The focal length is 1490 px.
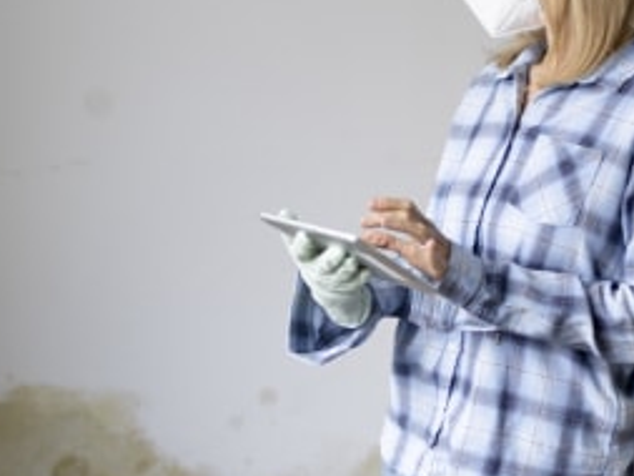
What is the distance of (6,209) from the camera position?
7.69 feet

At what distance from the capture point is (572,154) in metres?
1.54

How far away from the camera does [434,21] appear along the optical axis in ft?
7.90

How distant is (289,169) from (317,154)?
51 mm

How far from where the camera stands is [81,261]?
7.79 feet

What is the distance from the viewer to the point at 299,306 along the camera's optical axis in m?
1.73

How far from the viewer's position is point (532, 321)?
4.83 ft

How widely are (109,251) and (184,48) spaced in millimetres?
340

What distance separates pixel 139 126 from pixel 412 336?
84cm

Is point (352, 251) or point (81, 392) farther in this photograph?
point (81, 392)

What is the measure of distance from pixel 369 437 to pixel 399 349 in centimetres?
86

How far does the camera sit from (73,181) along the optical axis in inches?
92.6

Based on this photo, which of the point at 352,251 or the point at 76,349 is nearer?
the point at 352,251

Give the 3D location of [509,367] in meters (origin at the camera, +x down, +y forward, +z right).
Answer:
(0.14, 1.55, 0.20)

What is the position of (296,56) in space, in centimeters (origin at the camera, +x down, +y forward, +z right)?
(-29, 238, -3)

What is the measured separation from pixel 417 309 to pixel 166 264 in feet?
2.78

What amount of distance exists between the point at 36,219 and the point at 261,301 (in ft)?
1.23

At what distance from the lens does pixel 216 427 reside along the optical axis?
2455mm

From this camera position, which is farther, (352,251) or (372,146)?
(372,146)

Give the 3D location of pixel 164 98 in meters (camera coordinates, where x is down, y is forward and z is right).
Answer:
(-0.22, 2.35, -0.24)

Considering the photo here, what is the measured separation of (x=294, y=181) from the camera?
2406mm
